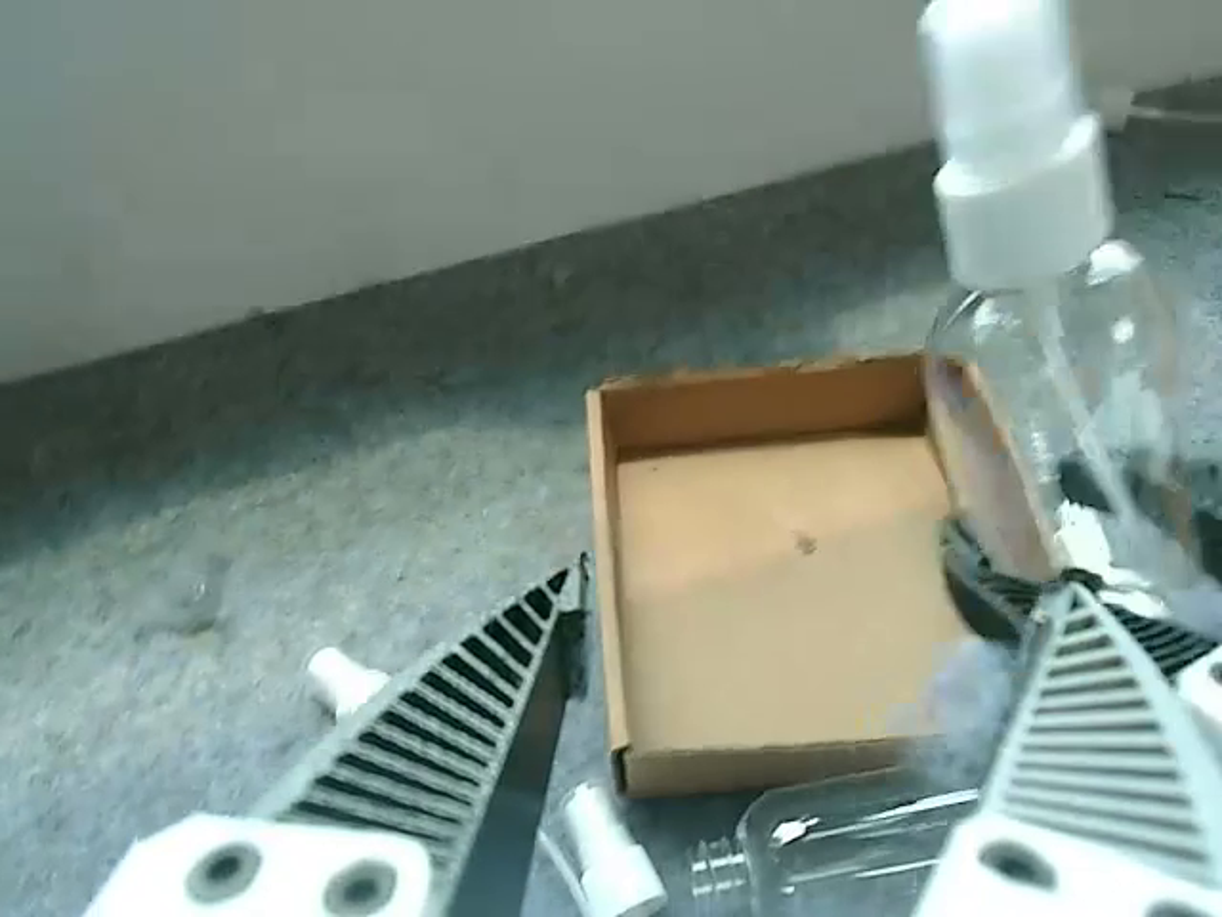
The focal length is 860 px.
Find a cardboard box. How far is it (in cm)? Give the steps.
Position in the image: (778, 616)
Opposite edges: (761, 369), (793, 782)
Span in pixels = sqrt((793 - 761)**2 + (782 - 369)**2) = 414 px
Real span ~ 16.0 cm
Distance = focal length * real span / span in pixels = 860 * 16.0 / 414 = 33.2 cm
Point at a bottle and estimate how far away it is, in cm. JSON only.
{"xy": [829, 845], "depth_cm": 28.1}
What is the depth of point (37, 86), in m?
0.35
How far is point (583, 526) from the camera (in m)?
0.36
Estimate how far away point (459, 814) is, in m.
0.09
